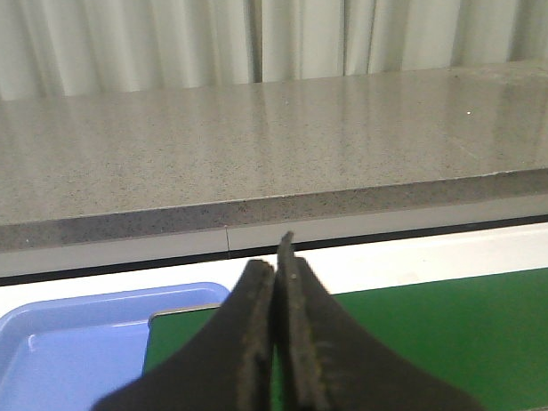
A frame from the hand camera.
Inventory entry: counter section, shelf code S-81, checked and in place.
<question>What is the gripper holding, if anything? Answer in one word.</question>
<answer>Nothing</answer>
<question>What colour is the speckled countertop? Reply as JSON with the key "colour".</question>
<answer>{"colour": "grey"}</answer>
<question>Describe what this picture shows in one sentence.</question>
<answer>A blurry dark gripper is seen in front of a flat dark green surface and a blue tray, with a speckled counter and pale vertical panels behind them.</answer>
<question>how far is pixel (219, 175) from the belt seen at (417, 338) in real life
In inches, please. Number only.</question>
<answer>14.1</answer>
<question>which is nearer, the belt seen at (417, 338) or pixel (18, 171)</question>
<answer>belt seen at (417, 338)</answer>
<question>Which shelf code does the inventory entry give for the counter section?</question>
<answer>The shelf code given is S-81.</answer>
